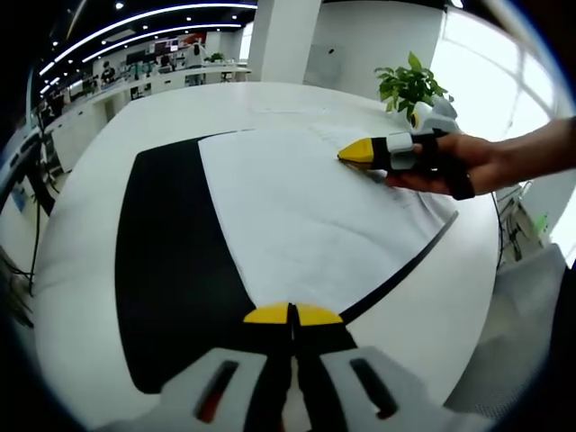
lens-to-surface at column 274, row 211 distance: 18.0 cm
the surface at column 334, row 169-to-surface at column 344, row 85 depth gap: 219.0 cm
measured depth of the surface at column 271, row 257: 14.6 cm
closer: the surface at column 322, row 204 or the surface at column 167, row 330: The surface at column 167, row 330
lens-to-surface at column 350, row 226 distance: 17.8 cm
estimated 3D distance, the surface at column 274, row 211 to the surface at column 350, row 226: 7.5 cm
